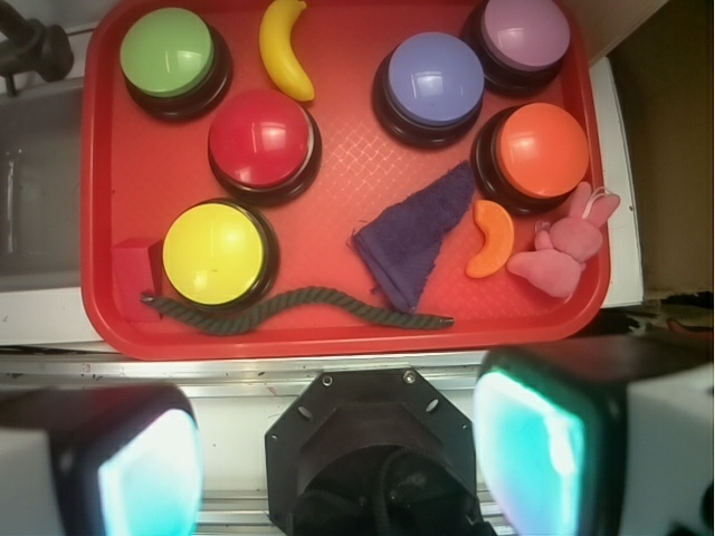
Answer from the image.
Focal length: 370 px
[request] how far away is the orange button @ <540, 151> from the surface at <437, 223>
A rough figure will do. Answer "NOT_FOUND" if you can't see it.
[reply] approximately 90mm
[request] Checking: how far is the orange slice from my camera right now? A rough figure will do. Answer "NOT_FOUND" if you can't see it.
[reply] approximately 279mm
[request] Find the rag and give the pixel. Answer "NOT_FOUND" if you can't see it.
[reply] <416, 239>
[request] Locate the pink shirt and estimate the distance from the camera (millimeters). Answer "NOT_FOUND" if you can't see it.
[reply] NOT_FOUND
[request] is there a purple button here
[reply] yes
